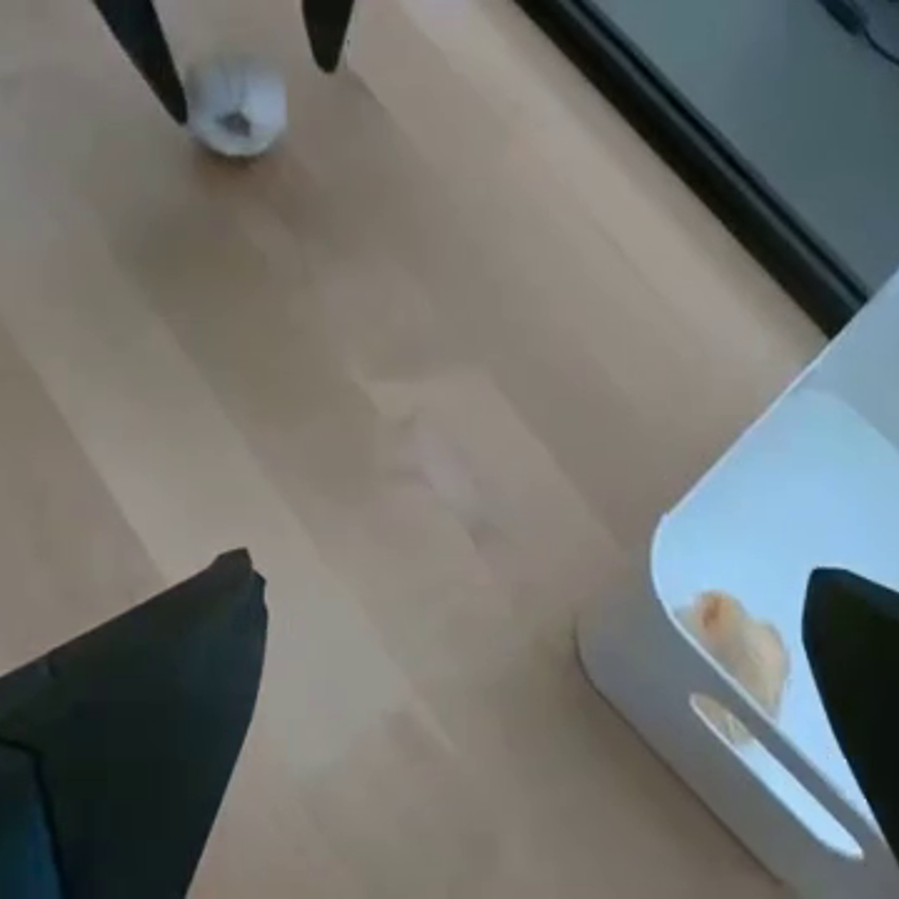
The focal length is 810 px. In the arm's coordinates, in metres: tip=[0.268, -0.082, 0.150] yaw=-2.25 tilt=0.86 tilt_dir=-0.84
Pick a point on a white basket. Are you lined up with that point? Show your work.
White basket: pixel (892, 478)
Where the gripper would land if lowered vertically: (413, 756)
Offset right in the picture ≈ 0.200 m
Offset up in the picture ≈ 0.117 m
Picture right, in the arm's axes = (cos(yaw), sin(yaw)) = (cos(-2.25), sin(-2.25)) = (-0.628, -0.778)
Picture up, in the arm's axes = (-sin(yaw), cos(yaw)) = (0.778, -0.628)
Move = offset right · picture right + offset up · picture up = 0.200 · (-0.628, -0.778) + 0.117 · (0.778, -0.628) = (-0.035, -0.229) m
New position = tip + move = (0.268, -0.082) + (-0.035, -0.229) = (0.233, -0.311) m
Length of the move = √((-0.035)² + (-0.229)²) = 0.232 m
Lined up (within 0.02 m)? 0.232 ≥ 0.02, so no
